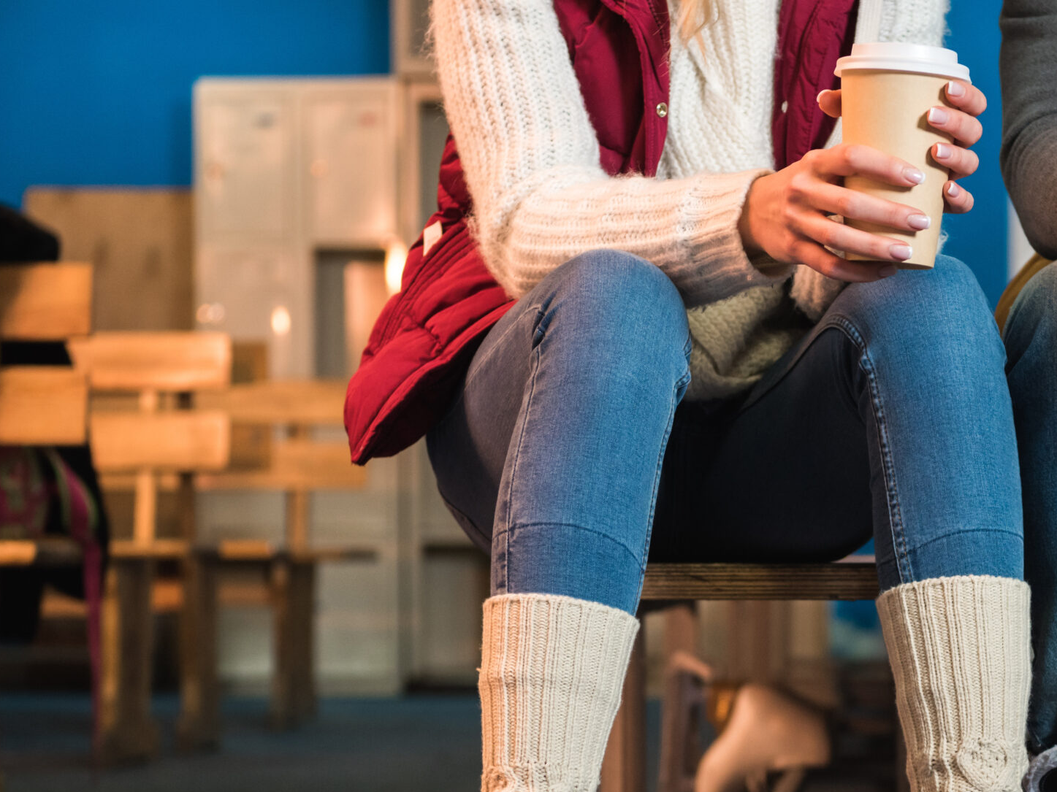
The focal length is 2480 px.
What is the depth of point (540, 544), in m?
1.695
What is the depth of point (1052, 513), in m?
1.832
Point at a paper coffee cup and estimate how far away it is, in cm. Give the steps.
Pixel: (898, 129)
Edge pixels: (891, 44), (912, 268)
Size in the image = √((912 - 891)² + (268 - 44)²) = 225 px
Actual size ≈ 14.8 cm
Distance = focal length · actual size / size in the image = 2480 · 14.8 / 225 = 163.1 cm
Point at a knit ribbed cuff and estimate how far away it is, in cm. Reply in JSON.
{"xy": [960, 690], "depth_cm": 172.9}
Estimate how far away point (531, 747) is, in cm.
168.7
